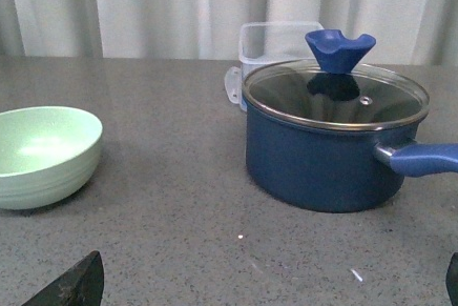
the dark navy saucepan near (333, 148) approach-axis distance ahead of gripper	8.8 inches
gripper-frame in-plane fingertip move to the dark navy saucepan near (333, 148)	Right by 2.8 inches and down by 3.3 inches
